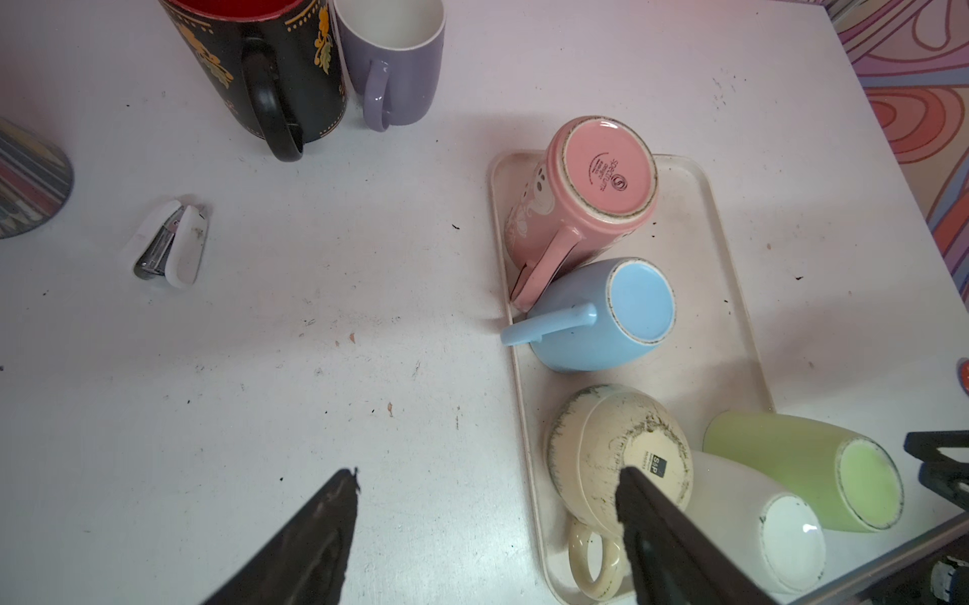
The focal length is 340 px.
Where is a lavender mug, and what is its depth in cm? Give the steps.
Location: (401, 64)
Edges: (346, 65), (440, 65)
Size in pixels = 440 - 346 = 94 px
Physical size ≈ 7.6 cm
Depth = focal length · physical size / size in pixels = 340 · 7.6 / 94 = 27.5 cm
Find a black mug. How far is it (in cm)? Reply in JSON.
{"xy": [264, 45], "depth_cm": 21.9}
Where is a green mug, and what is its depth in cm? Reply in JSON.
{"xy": [815, 457], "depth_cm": 24.8}
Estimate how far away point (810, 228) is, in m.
0.438
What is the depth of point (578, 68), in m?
0.412
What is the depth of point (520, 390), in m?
0.299
